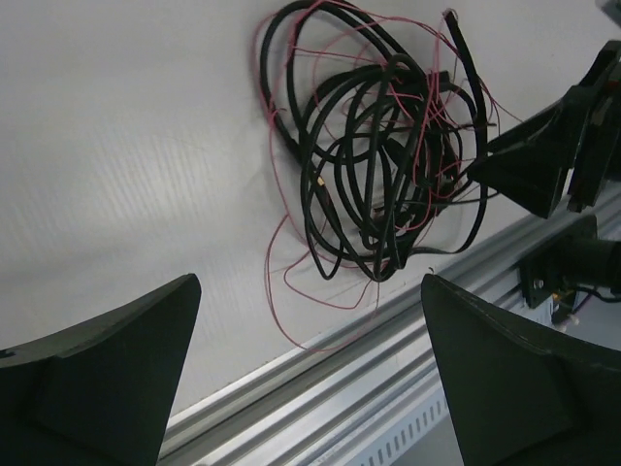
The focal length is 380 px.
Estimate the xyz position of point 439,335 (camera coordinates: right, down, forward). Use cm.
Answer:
(4.7, 3.1, 12.7)

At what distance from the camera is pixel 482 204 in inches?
15.09

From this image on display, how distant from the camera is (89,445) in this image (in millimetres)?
80

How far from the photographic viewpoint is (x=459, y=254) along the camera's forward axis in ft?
1.31

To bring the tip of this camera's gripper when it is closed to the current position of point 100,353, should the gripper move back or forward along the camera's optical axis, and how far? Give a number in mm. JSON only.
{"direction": "back", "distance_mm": 67}

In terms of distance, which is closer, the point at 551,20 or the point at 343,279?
the point at 343,279

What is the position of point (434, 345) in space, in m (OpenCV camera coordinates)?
(0.048, 0.035, 0.133)

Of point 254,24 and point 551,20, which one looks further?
point 551,20

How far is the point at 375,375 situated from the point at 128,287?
234mm

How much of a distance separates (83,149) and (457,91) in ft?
1.07

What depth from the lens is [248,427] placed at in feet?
0.95

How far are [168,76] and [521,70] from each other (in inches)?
15.80

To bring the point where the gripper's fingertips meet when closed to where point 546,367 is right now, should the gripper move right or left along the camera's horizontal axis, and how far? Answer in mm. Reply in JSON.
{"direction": "right", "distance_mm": 48}

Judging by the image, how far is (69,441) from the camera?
7.3cm

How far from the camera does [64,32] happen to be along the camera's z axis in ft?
0.67

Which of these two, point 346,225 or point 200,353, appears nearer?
point 200,353

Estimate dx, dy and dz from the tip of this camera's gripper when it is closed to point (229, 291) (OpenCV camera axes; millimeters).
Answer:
(-49, 16, 119)

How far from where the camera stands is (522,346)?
0.08 meters

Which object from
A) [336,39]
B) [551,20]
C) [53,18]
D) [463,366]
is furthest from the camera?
[551,20]

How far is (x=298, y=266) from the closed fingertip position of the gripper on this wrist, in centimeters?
14.7

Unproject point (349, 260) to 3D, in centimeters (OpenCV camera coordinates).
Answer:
(4.1, 1.3, 31.6)

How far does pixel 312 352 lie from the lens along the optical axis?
0.32 m

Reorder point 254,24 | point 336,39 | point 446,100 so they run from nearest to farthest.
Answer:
point 254,24, point 336,39, point 446,100

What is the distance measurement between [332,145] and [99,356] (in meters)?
0.25

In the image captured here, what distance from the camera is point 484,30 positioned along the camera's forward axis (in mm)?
383

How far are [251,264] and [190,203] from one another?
62mm

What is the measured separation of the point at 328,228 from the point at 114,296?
6.38 inches
